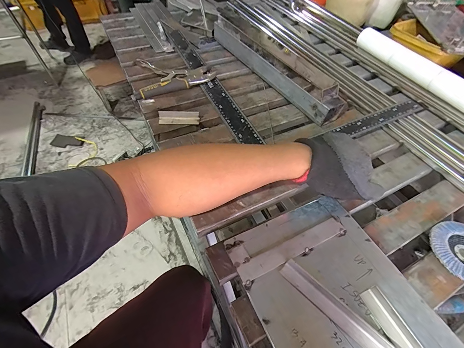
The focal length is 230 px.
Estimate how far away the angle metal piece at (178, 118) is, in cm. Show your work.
Edge pixels: (159, 118), (200, 118)
Actual size across the view: about 8.6 cm
Size in the image = 200 - 159 = 41 px
Depth = focal length * actual size / size in the image = 230 * 8.6 / 41 = 48.2 cm
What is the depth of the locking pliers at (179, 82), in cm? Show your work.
Edge pixels: (137, 64), (215, 72)
Actual size across the view: about 20.0 cm
Size in the image = sqrt((215 - 137)^2 + (72 - 64)^2) = 78 px
Depth = focal length * actual size / size in the image = 230 * 20.0 / 78 = 59.0 cm
